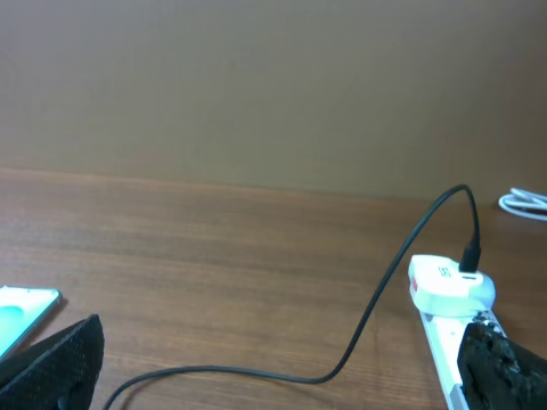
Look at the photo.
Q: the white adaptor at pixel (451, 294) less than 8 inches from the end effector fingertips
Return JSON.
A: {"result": false}
